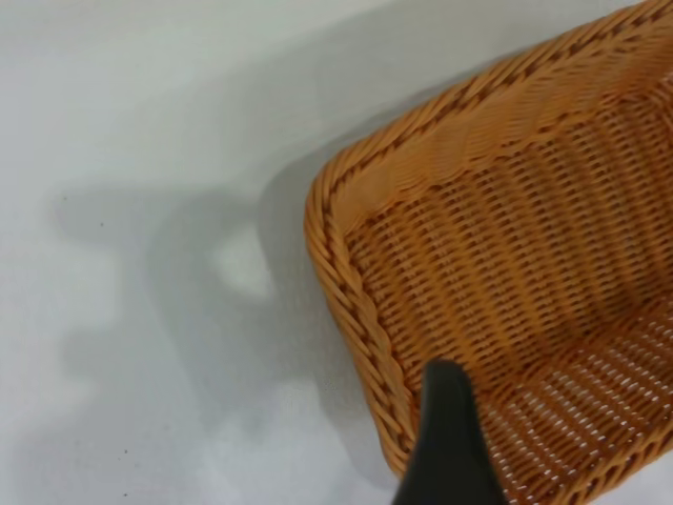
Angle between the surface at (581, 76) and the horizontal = 69°
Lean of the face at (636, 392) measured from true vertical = 20°
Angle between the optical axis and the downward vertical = 14°
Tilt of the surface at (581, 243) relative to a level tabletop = 1°
